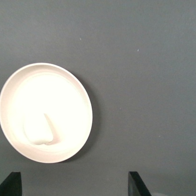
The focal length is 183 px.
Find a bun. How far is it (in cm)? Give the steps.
Pixel: (38, 130)
Opposite edges: (24, 133), (49, 123)
Size in the image = √((49 − 24)² + (133 − 123)²) = 27 px
Real size ≈ 5.1 cm
Depth = focal length × real size / size in the image = 183 × 5.1 / 27 = 34.6 cm
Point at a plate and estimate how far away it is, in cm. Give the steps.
Pixel: (45, 112)
Opposite edges: (45, 63), (45, 162)
Size in the image = 162 − 63 = 99 px
Real size ≈ 19.8 cm
Depth = focal length × real size / size in the image = 183 × 19.8 / 99 = 36.6 cm
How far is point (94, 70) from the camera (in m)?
0.346
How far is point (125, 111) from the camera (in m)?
0.345
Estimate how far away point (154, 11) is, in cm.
30.9
